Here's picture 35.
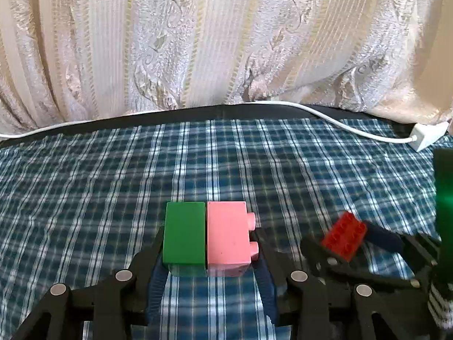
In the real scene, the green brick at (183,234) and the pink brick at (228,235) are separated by 20 millimeters, point to point.
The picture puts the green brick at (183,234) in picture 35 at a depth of 98 millimeters.
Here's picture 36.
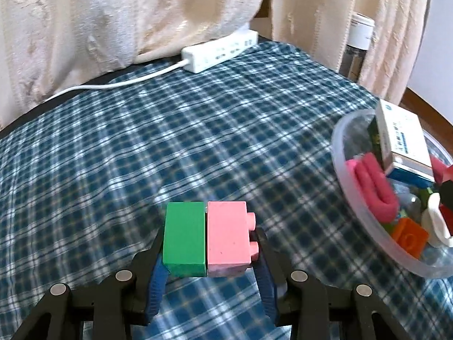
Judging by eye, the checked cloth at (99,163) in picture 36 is 238 millimeters from the camera.
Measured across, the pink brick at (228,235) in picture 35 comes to 19 millimeters.
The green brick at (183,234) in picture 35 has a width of 19 millimeters.
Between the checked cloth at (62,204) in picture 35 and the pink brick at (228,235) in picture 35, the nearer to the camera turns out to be the pink brick.
